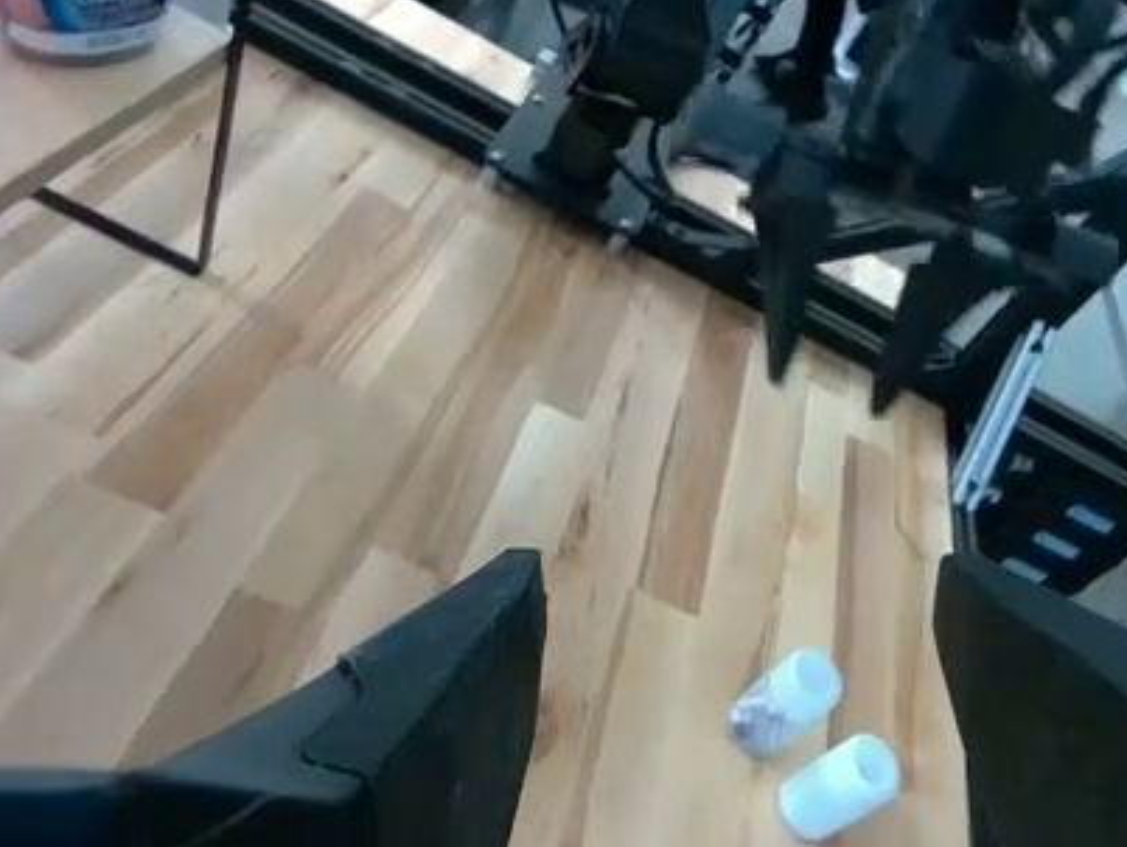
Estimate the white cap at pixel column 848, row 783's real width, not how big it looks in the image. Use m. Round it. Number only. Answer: 0.03
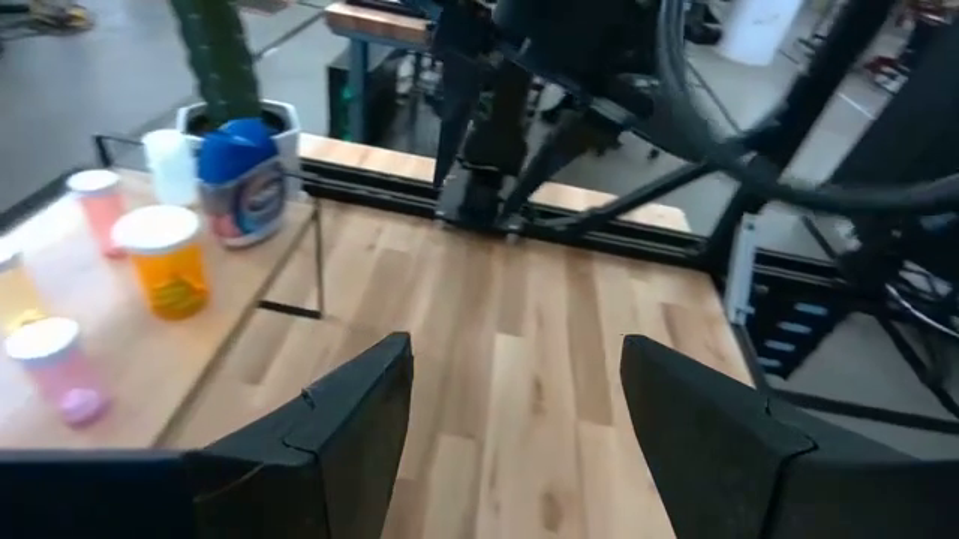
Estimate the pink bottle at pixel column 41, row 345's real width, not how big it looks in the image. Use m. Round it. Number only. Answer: 0.03
